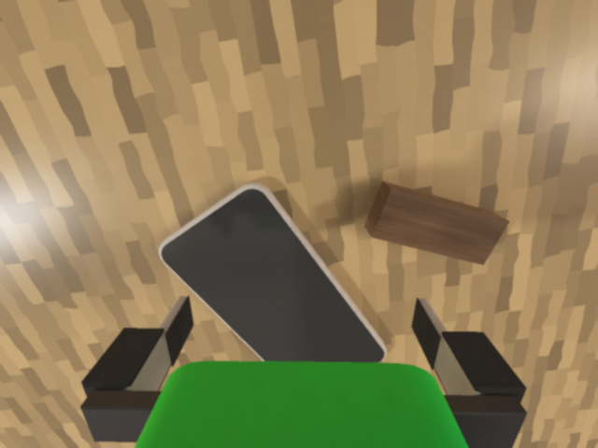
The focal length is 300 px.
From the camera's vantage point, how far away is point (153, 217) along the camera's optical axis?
171mm

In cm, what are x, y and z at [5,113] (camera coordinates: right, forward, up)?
(-14.4, 14.7, 5.4)

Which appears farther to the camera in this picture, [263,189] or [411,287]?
[411,287]

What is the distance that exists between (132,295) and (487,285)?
23.3cm

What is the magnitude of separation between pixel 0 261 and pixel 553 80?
32.2 centimetres

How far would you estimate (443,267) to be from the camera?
0.630 ft

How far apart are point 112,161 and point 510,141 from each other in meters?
0.214

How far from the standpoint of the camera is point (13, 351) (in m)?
0.206

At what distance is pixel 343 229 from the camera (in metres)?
0.178

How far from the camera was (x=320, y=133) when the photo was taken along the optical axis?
0.156m

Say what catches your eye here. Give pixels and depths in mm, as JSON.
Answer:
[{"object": "phone", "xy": [269, 282], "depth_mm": 182}, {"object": "block", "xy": [434, 223], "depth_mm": 162}]

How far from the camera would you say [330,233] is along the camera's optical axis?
7.06 inches

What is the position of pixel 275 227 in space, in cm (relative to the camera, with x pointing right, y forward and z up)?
(-1.3, 16.7, -0.2)

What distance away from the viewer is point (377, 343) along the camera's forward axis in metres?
0.204

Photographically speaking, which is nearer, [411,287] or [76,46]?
[76,46]

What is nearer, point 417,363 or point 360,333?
point 360,333

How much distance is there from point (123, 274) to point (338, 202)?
0.140 meters

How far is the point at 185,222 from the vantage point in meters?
0.173
